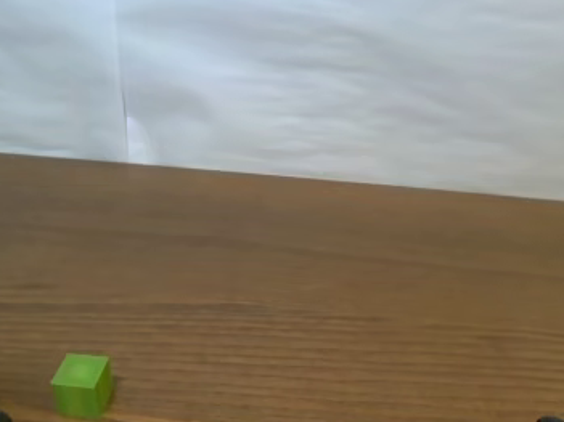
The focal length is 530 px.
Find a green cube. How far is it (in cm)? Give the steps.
Location: (81, 384)
Endpoints: (82, 353), (82, 417)
Apparent size = 417 − 353 = 64 px
Actual size ≈ 3.9 cm
Depth = focal length × actual size ÷ apparent size = 530 × 3.9 ÷ 64 = 32.3 cm
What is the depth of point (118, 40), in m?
0.565
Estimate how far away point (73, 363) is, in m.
0.322
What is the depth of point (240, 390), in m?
0.339
